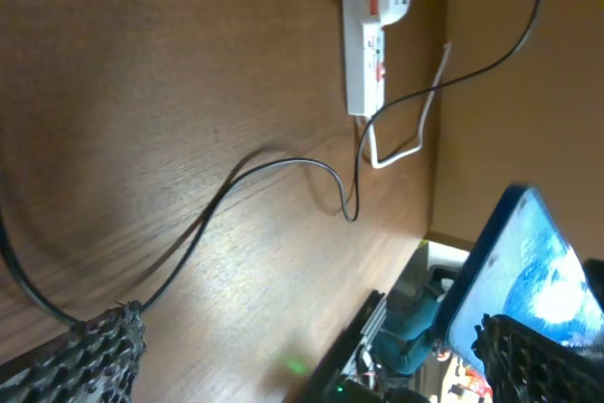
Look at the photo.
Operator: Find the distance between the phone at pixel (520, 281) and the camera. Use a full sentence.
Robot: The phone at pixel (520, 281) appears at a camera distance of 15.9 centimeters.
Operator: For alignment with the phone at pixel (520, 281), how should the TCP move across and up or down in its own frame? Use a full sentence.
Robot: In the gripper's frame, pointing the fingers straight at the phone at pixel (520, 281) calls for a shift of 9.0 centimeters right and 2.9 centimeters down.
